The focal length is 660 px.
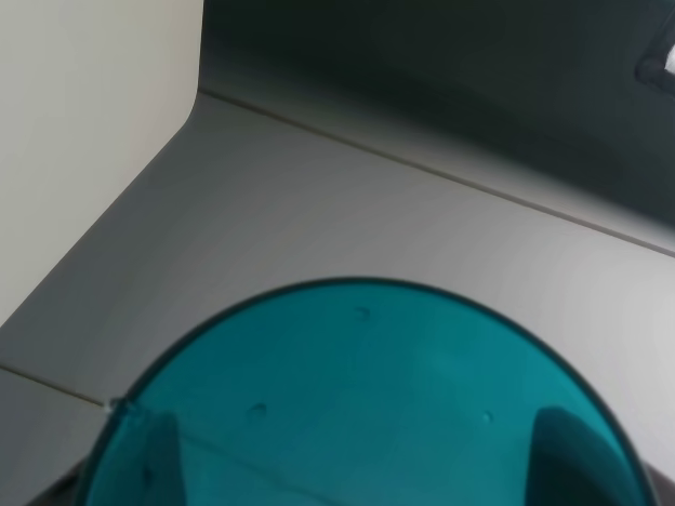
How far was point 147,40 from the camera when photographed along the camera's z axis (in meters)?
0.426

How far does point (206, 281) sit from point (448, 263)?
0.744ft

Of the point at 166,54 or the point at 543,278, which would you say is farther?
the point at 543,278

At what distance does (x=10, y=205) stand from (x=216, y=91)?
1.291ft

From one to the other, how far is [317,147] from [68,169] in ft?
1.107

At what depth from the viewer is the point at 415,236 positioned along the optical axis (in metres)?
0.638

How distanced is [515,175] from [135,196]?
0.395 m

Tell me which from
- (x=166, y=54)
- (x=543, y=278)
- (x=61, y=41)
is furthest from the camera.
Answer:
(x=543, y=278)

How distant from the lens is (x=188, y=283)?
55.7 centimetres

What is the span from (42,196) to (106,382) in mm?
174

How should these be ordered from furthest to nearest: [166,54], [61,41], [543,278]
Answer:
[543,278], [166,54], [61,41]

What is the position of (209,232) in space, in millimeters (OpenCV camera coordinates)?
(-115, -18, 594)

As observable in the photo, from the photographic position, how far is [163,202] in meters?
0.606

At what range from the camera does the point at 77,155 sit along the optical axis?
0.392 meters

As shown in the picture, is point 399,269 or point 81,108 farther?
point 399,269

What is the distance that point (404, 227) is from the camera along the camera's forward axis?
25.26 inches

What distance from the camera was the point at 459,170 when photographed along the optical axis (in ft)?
2.321

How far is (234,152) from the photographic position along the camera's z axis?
26.03 inches

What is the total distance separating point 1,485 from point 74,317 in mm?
134

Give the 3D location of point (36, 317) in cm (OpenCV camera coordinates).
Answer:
(-23.1, 5.0, 51.1)

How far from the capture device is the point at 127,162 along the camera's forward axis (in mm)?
460

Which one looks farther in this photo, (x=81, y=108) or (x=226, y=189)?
(x=226, y=189)

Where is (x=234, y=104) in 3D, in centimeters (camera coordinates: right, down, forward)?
(-11.1, -16.0, 71.1)
